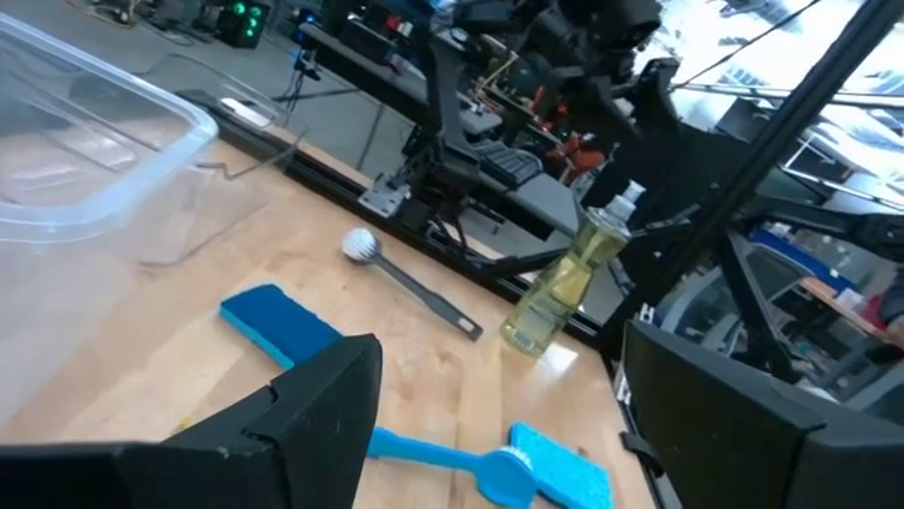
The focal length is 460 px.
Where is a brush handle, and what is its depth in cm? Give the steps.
Position in the image: (441, 306)
Endpoints: (375, 257), (479, 335)
Span in pixels = √((479 − 375)² + (335 − 257)²) = 130 px
Actual span ≈ 15.6 cm
Depth = focal length × actual span ÷ span in pixels = 460 × 15.6 ÷ 130 = 55.2 cm
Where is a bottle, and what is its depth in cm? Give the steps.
Position in the image: (541, 313)
Endpoints: (516, 348), (639, 185)
Span in pixels = √((639 − 516)² + (348 − 185)²) = 204 px
Actual span ≈ 24.4 cm
Depth = focal length × actual span ÷ span in pixels = 460 × 24.4 ÷ 204 = 55.0 cm
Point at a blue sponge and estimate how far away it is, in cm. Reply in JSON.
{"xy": [287, 331], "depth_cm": 37.8}
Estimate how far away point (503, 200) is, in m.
1.055
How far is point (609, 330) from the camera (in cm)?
71.2
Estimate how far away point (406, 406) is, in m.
0.396
